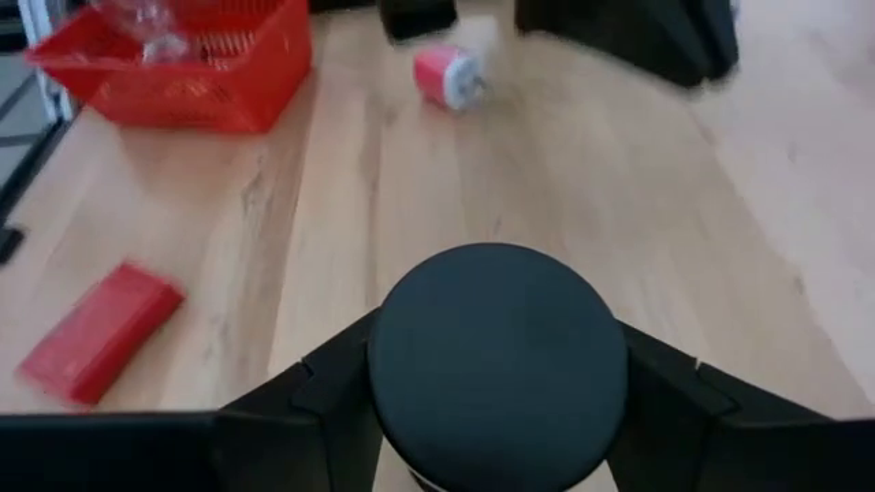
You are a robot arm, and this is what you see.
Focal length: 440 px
**Question:** Width of the red block seen at (100,330) please. A rough figure will do.
**Answer:** Width-wise, the red block seen at (100,330) comes in at 3 centimeters.

**Question:** Please tell me the depth of the red block seen at (100,330) as seen from the camera. A rough figure will do.
**Answer:** The red block seen at (100,330) sits 19 centimeters from the camera.

